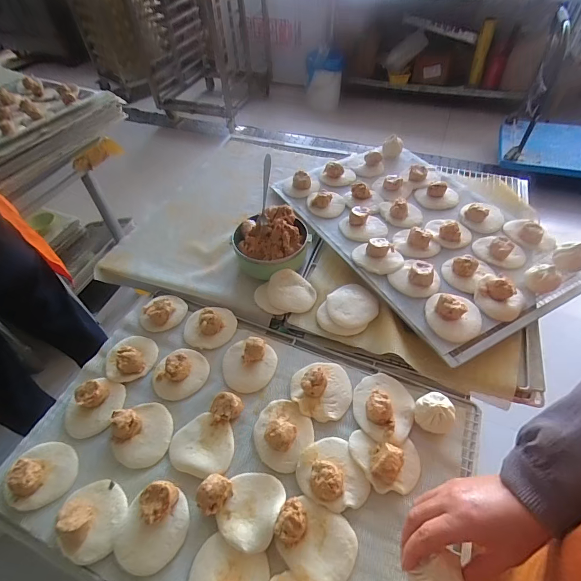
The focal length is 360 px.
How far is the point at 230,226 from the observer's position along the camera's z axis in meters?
0.816

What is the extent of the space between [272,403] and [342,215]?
452mm

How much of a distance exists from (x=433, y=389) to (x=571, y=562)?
0.277 metres

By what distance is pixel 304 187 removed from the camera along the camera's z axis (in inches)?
34.09

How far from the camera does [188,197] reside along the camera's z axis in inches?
35.08

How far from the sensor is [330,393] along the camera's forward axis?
542 millimetres

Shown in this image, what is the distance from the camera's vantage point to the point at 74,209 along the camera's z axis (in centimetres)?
180.7

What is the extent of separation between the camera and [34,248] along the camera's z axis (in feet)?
2.968

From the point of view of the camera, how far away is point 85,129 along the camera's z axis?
1.205 metres

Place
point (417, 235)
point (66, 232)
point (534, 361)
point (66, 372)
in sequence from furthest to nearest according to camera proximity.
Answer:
1. point (66, 232)
2. point (66, 372)
3. point (417, 235)
4. point (534, 361)

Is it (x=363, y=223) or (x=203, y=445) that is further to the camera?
(x=363, y=223)

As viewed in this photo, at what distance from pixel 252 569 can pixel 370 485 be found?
0.171 meters

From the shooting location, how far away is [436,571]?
33.7cm

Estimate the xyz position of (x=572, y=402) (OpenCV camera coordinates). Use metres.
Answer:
(0.266, 0.106, 0.337)

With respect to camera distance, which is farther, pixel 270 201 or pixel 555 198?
pixel 555 198

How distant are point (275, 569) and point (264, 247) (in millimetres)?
500

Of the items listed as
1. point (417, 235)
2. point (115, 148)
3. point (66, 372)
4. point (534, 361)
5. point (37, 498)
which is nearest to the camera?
point (37, 498)

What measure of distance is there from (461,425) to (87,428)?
553 mm

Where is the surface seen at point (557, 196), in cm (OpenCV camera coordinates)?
(151.4, -53.5, 201.9)

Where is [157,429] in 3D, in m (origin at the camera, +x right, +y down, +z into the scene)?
(-0.195, 0.203, 0.521)

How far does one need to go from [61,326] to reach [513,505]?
1112 millimetres

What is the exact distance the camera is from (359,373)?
58.0 cm

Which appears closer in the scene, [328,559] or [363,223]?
[328,559]
